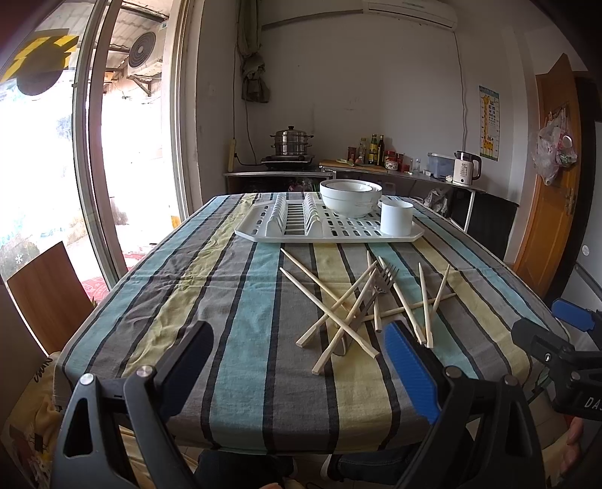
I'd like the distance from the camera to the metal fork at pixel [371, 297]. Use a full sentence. The metal fork at pixel [371, 297] lies at roughly 28.0 cm from the camera.
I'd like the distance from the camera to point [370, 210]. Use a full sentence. Point [370, 210] lies at roughly 51.8 cm from the camera.
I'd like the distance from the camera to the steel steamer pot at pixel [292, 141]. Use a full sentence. The steel steamer pot at pixel [292, 141] lies at roughly 145.1 cm from the camera.
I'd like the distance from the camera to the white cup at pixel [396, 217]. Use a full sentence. The white cup at pixel [396, 217] lies at roughly 41.7 cm from the camera.
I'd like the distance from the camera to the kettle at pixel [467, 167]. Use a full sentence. The kettle at pixel [467, 167] lies at roughly 113.5 cm from the camera.
